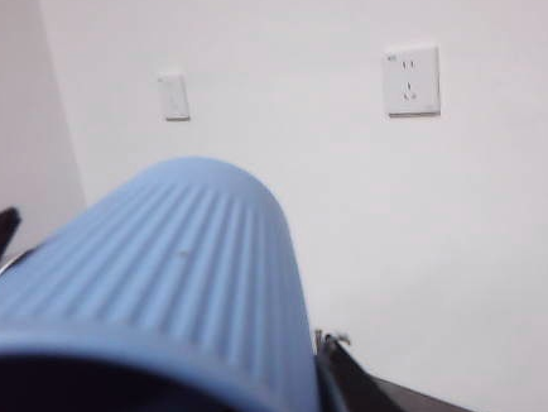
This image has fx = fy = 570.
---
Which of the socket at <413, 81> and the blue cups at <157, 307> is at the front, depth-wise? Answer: Looks like the blue cups.
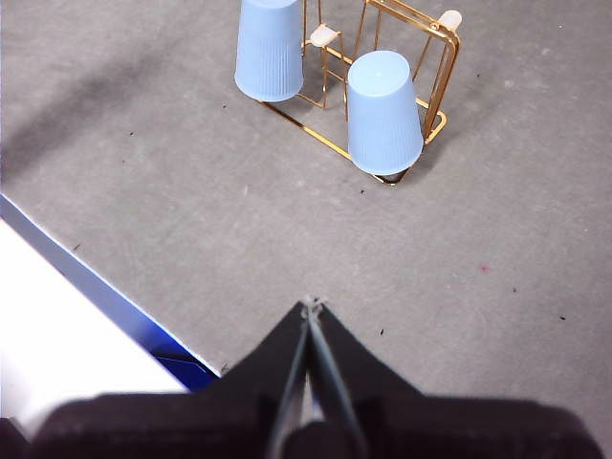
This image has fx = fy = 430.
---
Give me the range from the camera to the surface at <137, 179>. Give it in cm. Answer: Approximately 51.3 centimeters.
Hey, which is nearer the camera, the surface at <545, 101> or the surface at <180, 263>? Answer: The nearer one is the surface at <180, 263>.
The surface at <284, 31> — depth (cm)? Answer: Estimated at 41.7 centimeters.
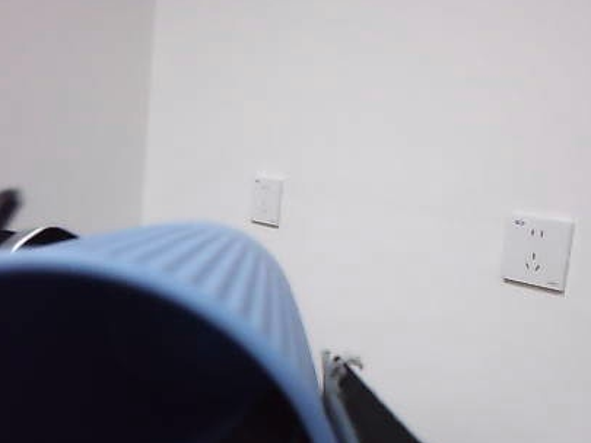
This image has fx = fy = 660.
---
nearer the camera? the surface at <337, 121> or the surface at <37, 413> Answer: The surface at <37, 413> sits closer.
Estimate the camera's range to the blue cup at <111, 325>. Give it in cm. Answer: It's roughly 17.5 centimeters from the lens.
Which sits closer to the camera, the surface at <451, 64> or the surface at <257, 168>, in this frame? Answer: The surface at <451, 64> is closer.
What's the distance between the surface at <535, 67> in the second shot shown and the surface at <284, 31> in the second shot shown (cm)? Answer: 36.1 centimeters
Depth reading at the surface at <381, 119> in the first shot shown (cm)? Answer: Its depth is about 82.3 centimeters.
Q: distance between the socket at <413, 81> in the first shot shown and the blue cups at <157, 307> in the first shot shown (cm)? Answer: Best guess: 73.7 centimeters.
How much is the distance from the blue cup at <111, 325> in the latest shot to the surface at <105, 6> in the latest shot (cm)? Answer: Just about 111.0 centimeters.
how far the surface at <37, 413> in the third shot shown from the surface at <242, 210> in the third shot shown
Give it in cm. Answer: I get 100.2 centimeters.
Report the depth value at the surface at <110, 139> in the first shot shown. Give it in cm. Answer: Roughly 135.4 centimeters.
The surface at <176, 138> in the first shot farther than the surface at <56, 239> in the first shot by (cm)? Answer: My estimate is 106.6 centimeters.
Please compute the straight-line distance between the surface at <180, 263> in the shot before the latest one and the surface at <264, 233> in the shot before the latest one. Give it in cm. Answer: That's roughly 9.7 centimeters.
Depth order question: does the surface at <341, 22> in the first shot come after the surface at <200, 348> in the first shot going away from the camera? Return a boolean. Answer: True
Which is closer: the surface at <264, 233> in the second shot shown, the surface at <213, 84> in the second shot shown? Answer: The surface at <264, 233> in the second shot shown is closest.
